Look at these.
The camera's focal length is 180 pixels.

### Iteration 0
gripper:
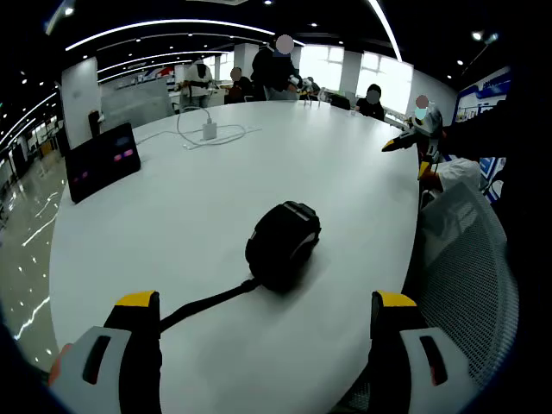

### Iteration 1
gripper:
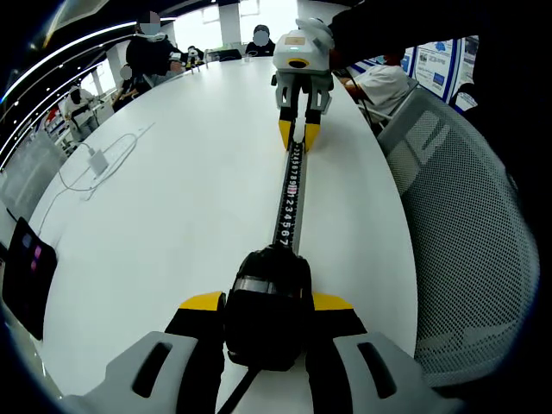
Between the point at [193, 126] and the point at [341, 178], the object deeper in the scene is the point at [193, 126].
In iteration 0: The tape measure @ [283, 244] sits 0.157 m from the camera.
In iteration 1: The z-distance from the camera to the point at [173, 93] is 0.611 m.
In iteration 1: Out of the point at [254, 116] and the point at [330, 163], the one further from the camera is the point at [254, 116].
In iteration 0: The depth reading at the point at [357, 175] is 0.429 m.
